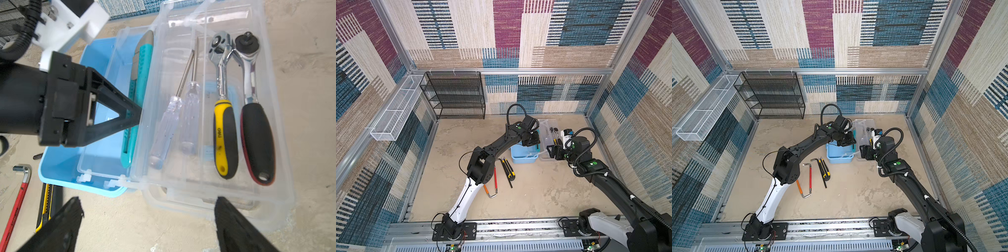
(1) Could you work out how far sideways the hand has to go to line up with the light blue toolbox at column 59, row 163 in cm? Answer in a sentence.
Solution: To be in line with the light blue toolbox at column 59, row 163, the fingertips should slide 14.9 cm to the left.
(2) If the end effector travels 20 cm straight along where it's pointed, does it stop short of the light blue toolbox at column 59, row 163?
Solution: No.
